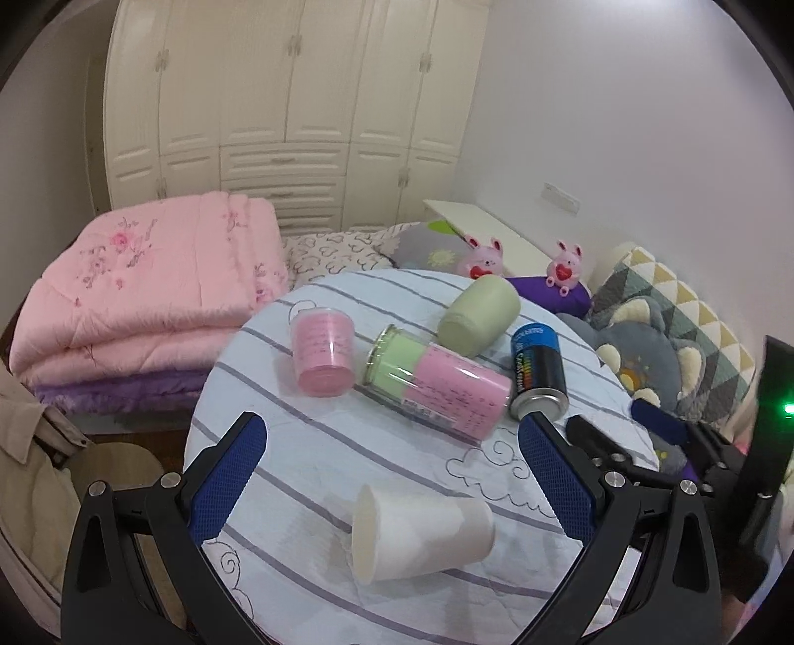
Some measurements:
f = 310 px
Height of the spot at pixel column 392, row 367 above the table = 0.048 metres
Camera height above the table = 0.247 metres
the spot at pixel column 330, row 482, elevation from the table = 0.000 metres
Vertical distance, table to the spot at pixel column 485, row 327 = 0.048 metres
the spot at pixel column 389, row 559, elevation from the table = 0.060 metres
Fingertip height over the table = 0.138 metres
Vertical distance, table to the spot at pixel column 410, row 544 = 0.063 metres
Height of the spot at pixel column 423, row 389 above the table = 0.044 metres
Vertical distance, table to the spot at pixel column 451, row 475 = 0.000 metres
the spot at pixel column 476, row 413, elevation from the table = 0.043 metres
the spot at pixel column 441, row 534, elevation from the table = 0.060 metres
